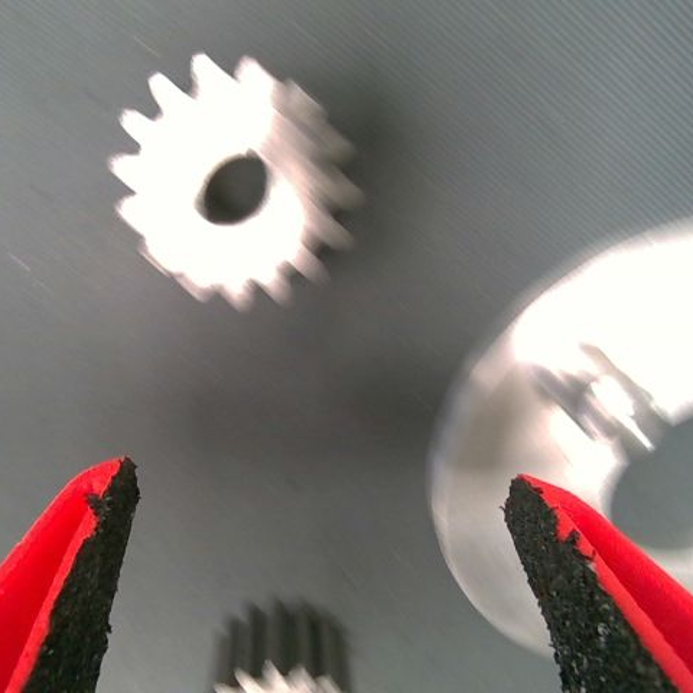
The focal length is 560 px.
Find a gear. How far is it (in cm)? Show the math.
Location: (250, 116)
Edges: (162, 271), (304, 92)
Size in the image = √((304 − 162)² + (271 − 92)²) = 228 px
True size ≈ 4.8 cm
Depth = focal length × true size / size in the image = 560 × 4.8 / 228 = 11.8 cm
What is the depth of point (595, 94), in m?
0.12
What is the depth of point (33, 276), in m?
0.13
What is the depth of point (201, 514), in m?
0.16
